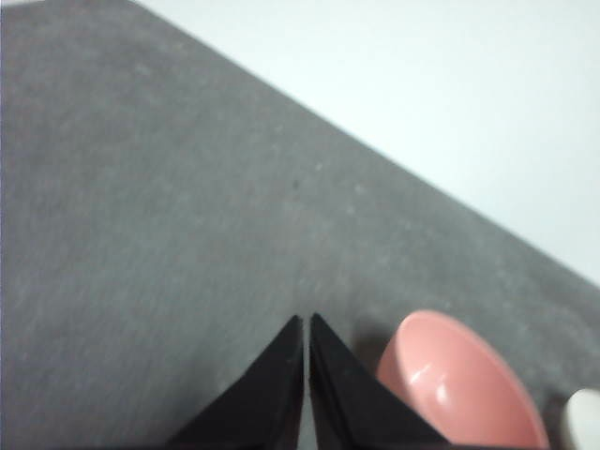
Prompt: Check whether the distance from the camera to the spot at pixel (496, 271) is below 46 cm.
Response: no

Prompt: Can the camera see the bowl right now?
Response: yes

